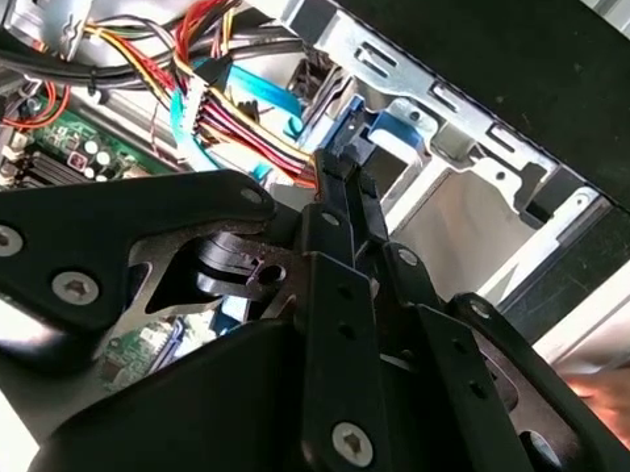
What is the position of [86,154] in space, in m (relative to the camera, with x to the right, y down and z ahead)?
(-0.146, -0.052, 0.328)

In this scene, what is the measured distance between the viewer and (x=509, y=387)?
0.363ft

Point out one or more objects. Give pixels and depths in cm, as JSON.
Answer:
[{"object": "blue carrier", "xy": [370, 132], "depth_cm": 16.7}]

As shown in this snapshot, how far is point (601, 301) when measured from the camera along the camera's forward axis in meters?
0.384

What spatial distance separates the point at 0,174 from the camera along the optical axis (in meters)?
0.320

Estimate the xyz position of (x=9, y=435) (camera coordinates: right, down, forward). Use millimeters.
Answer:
(-39, 26, 66)

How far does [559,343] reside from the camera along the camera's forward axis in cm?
40.3

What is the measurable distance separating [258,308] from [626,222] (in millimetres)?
120

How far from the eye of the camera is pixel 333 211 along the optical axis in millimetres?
128

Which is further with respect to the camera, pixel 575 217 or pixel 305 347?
pixel 575 217

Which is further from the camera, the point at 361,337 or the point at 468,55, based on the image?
the point at 468,55

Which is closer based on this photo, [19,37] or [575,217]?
[575,217]

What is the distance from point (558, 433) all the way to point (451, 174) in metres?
0.244

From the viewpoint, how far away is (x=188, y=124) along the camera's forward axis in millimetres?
163

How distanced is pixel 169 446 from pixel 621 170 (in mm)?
149

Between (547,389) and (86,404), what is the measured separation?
8.6cm

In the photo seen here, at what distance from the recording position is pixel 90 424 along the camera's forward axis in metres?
0.060

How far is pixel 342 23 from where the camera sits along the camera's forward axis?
14.4 cm
